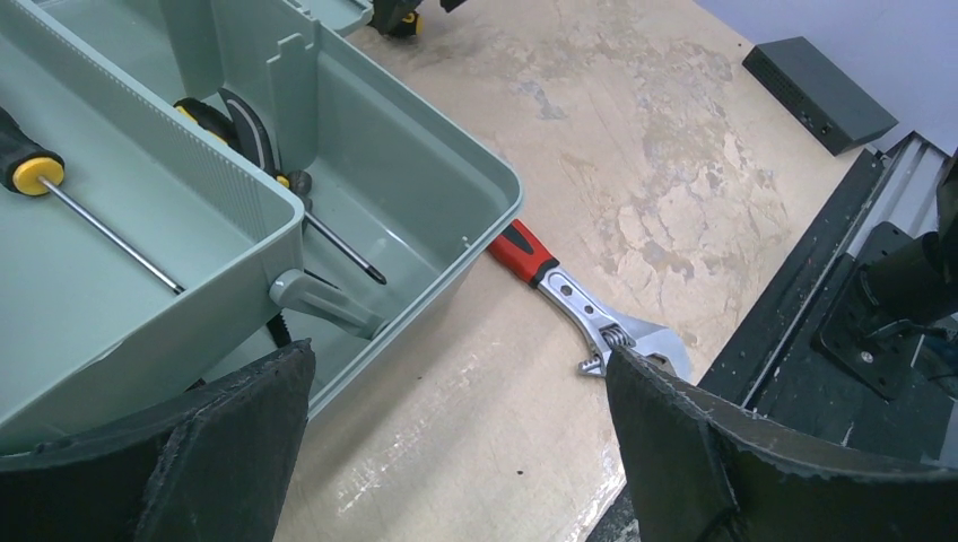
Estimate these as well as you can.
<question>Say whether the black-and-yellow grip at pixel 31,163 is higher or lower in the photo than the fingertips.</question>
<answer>Higher.</answer>
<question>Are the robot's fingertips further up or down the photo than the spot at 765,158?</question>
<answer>Down.</answer>
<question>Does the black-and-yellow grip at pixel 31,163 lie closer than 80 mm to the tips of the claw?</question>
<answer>No.</answer>
